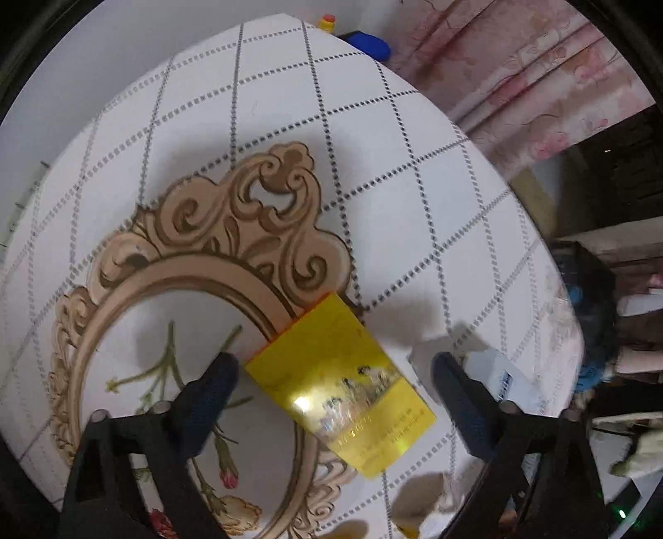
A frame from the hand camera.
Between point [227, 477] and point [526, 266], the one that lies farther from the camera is point [526, 266].
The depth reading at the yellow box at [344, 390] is 11.6 centimeters.
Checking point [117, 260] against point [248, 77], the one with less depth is point [117, 260].
